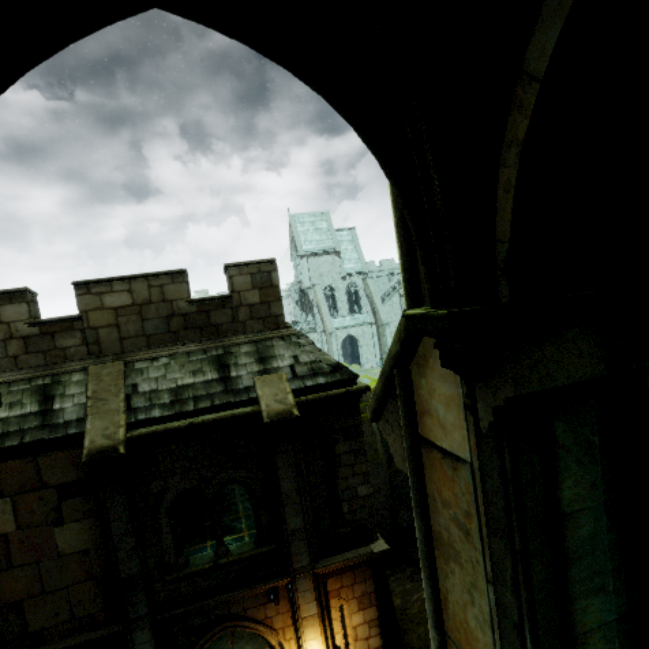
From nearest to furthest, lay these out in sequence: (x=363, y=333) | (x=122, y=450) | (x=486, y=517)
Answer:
(x=486, y=517) → (x=122, y=450) → (x=363, y=333)

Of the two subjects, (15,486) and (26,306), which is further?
(26,306)

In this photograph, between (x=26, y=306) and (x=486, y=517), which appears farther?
(x=26, y=306)

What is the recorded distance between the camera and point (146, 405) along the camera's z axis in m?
10.1

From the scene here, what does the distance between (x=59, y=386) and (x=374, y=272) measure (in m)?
53.1

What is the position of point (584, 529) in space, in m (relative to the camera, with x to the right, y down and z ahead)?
(1.19, 0.94, 1.98)

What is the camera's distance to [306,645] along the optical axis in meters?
10.7

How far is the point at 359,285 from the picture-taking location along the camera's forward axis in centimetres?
5711

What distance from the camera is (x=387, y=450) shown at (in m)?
20.2

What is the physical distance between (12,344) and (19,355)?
294mm

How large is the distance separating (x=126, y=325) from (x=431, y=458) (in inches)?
398

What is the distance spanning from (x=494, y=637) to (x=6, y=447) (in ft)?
34.4

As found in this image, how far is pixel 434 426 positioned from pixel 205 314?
32.1ft

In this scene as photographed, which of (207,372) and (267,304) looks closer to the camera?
(207,372)

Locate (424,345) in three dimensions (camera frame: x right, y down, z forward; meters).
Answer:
(0.56, 0.12, 2.45)

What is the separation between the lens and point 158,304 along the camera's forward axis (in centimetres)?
1116

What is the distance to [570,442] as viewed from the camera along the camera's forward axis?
1.95 metres

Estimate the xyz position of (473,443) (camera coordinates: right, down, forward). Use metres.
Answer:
(0.73, 0.59, 2.12)

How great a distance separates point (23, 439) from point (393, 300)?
52.8 metres

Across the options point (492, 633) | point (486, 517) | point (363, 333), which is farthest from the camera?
point (363, 333)

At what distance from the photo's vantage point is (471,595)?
2.37m

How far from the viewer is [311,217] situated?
57.1m

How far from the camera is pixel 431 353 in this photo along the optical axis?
2.39 m
